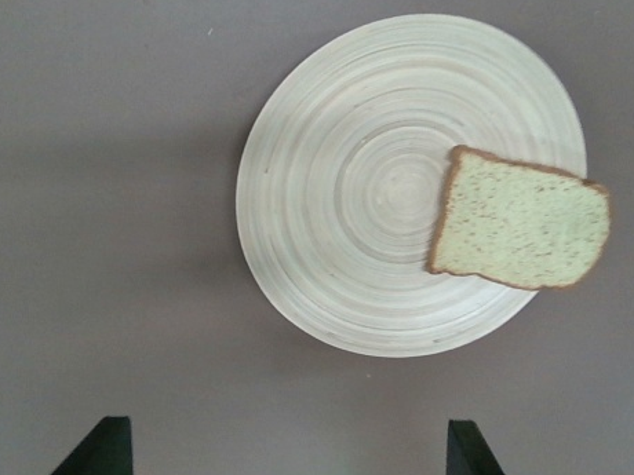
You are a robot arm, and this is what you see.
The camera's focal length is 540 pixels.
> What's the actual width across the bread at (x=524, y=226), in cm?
It measures about 13.9 cm.
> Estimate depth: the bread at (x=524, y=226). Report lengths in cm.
Its depth is about 45.8 cm.
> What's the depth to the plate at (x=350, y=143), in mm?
It's about 446 mm away.
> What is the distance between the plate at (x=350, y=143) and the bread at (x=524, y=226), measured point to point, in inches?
Roughly 6.5 in.
